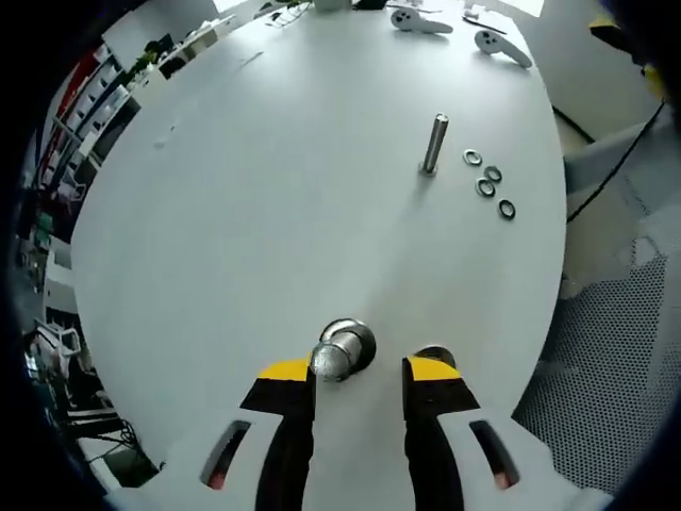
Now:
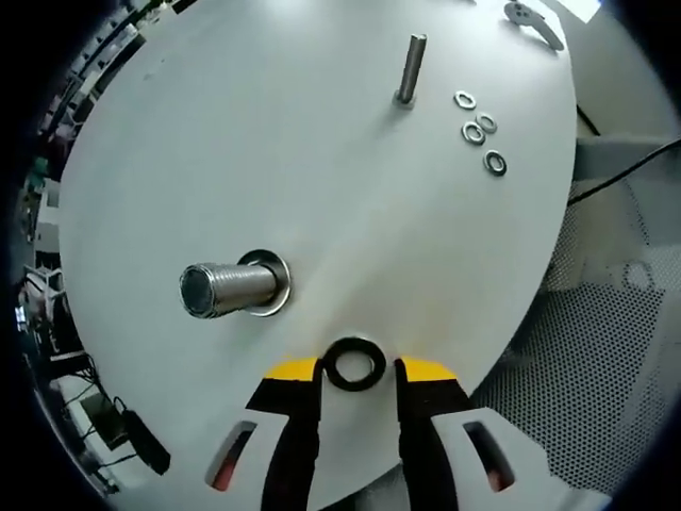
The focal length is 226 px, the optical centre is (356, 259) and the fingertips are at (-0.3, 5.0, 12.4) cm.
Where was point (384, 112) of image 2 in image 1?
[413, 184]
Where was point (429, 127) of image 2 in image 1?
[450, 190]
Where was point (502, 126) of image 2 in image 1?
[504, 172]
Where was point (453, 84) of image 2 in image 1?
[460, 143]
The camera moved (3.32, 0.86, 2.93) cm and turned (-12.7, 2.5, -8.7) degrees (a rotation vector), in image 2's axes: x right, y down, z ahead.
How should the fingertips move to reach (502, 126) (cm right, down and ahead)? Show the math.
Match in image 1: (504, 172)
Lens distortion: too large to triangulate
Depth by eye ≈ 13.0 cm
Right of the camera ≈ 11.8 cm
Down from the camera ≈ -10.8 cm
From the fingertips = (right, down, depth) − fingertips = (11.8, -10.8, 13.0) − (-0.3, 5.0, 12.4) = (12.1, -15.8, 0.6) cm
Between the fingers? no
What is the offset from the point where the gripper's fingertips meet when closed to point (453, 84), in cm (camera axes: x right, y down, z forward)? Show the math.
Match in image 1: (460, 143)
Lens distortion: too large to triangulate
Depth by eye ≈ 13.2 cm
Right of the camera ≈ 8.1 cm
Down from the camera ≈ -14.5 cm
From the fingertips = (right, down, depth) − fingertips = (8.1, -14.5, 13.2) − (-0.3, 5.0, 12.4) = (8.4, -19.5, 0.8) cm
Between the fingers? no
